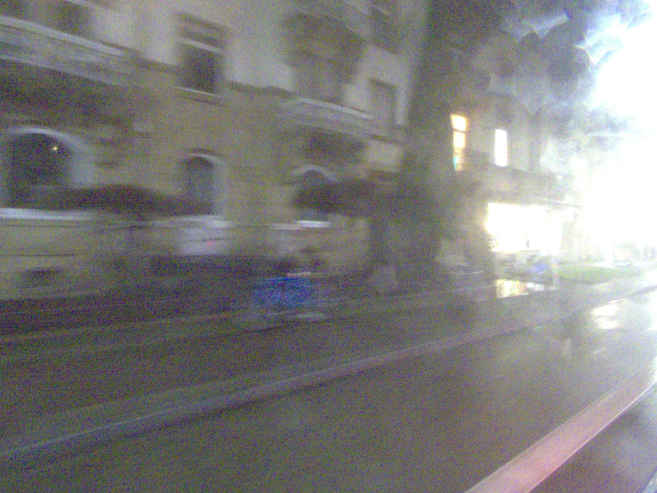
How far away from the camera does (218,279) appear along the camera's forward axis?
31.9ft

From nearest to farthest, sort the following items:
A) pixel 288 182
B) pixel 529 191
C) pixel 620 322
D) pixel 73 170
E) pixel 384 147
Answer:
pixel 620 322 < pixel 73 170 < pixel 288 182 < pixel 384 147 < pixel 529 191

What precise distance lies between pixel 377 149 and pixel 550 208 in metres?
16.3

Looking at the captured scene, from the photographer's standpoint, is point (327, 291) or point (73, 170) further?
point (73, 170)

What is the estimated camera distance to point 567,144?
27383mm

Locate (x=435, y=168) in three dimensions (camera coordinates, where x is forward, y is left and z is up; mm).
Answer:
(10257, -2562, 1786)

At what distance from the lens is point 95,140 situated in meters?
10.4

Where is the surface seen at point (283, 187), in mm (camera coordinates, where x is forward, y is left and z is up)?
(13708, 1408, 1799)

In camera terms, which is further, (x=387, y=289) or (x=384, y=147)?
(x=384, y=147)

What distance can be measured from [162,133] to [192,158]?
129 centimetres

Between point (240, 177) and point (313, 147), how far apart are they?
2.79 m

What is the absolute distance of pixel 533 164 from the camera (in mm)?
25168

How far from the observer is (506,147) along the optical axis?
23.1 metres

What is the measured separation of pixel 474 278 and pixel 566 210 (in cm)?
2028

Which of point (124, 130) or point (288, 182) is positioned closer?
point (124, 130)

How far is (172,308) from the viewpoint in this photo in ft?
22.3

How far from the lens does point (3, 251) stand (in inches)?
368

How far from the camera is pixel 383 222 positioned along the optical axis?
63.3 feet

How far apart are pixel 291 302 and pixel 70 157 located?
7472mm

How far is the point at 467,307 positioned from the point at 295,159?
6.96 m

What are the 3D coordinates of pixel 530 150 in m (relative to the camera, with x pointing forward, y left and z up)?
(24.16, -11.40, 5.19)

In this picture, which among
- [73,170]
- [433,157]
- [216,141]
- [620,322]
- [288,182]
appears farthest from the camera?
[288,182]

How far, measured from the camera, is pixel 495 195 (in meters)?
22.0
